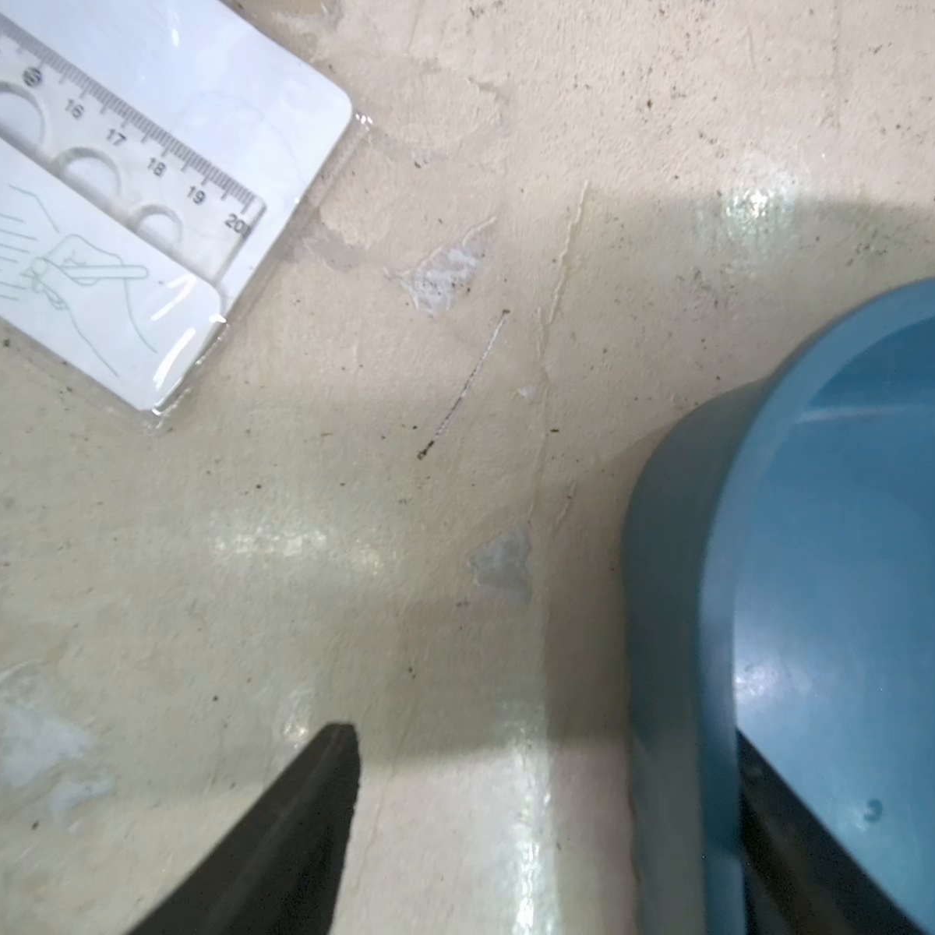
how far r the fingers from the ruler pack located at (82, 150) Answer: ~14.6 centimeters
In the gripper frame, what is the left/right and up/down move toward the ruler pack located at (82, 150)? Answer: left: 9.5 centimeters and up: 9.2 centimeters
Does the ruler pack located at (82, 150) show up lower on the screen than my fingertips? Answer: no
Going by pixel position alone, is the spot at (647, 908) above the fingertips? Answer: no
